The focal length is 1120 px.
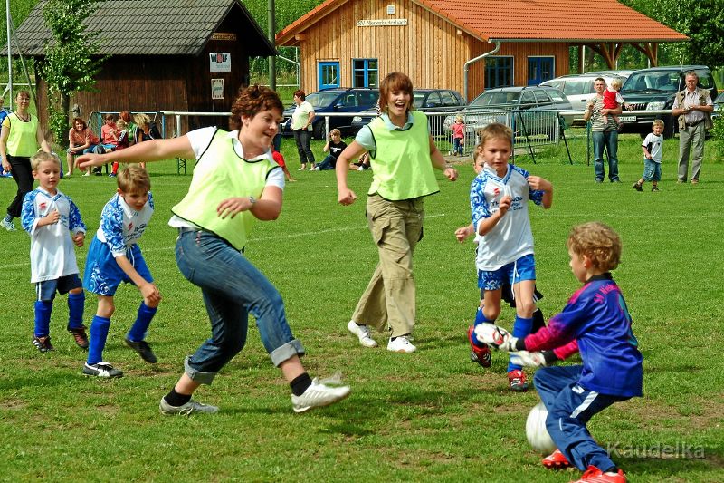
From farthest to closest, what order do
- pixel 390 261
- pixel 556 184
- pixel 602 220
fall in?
1. pixel 556 184
2. pixel 602 220
3. pixel 390 261

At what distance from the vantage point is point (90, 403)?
7047mm

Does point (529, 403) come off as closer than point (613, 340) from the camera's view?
No

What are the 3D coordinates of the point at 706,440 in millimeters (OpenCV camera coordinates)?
(1844, 1066, 5996)

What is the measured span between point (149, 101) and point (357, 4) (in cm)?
1322

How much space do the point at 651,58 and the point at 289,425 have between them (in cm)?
5231

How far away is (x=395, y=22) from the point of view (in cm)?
4984

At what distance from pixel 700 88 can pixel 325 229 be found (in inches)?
354

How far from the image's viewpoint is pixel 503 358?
8.10 meters

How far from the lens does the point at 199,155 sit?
629cm

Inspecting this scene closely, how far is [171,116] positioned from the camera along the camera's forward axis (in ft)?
132

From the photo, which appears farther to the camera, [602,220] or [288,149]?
[288,149]

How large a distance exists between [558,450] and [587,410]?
342 millimetres

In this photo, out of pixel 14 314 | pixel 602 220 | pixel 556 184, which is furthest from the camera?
pixel 556 184

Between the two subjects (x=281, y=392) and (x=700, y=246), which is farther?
(x=700, y=246)

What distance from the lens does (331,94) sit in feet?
123

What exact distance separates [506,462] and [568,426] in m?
0.49

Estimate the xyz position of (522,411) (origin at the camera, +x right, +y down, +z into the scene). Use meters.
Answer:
(0.96, 1.02, 6.70)

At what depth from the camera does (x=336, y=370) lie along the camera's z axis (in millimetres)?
7938

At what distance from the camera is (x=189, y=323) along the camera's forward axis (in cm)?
966

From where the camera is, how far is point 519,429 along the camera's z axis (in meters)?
6.28

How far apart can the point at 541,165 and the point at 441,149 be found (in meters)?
3.89

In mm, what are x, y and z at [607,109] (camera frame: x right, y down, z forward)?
(4739, -2549, 21594)
